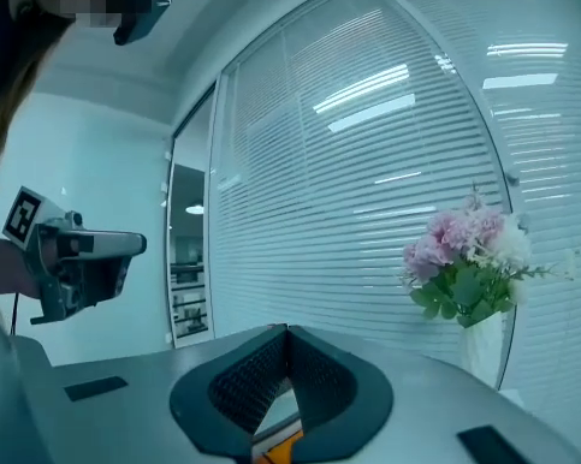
How far is pixel (x=160, y=89) from pixel (x=411, y=216)?
A. 640 mm
B. 5406 mm
C. 1303 mm
D. 2654 mm
D
Is pixel (x=411, y=216) in excess of 760 mm from the lens?
A. Yes
B. No
B
distance from camera to pixel (x=238, y=107)?
A. 435 mm
B. 1643 mm
C. 3191 mm
D. 845 mm
D
How far does pixel (x=336, y=214) lie from the point of view of this shot?
A. 501 mm
B. 822 mm
A
Which is nearer to the camera, would you say: pixel (x=327, y=109) or pixel (x=160, y=89)?
A. pixel (x=160, y=89)
B. pixel (x=327, y=109)
B
